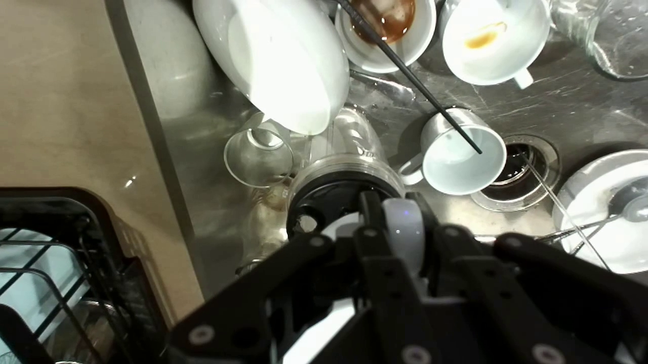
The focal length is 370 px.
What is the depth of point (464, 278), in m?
0.10
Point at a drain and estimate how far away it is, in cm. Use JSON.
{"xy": [516, 192], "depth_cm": 51.5}
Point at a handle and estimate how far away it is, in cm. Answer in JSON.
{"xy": [417, 177], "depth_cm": 42.6}
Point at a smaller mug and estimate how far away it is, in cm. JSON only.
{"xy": [493, 29], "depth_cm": 38.4}
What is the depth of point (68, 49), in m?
0.24
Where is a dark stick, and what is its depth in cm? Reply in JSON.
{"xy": [356, 18], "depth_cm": 32.3}
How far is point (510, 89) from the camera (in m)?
0.43
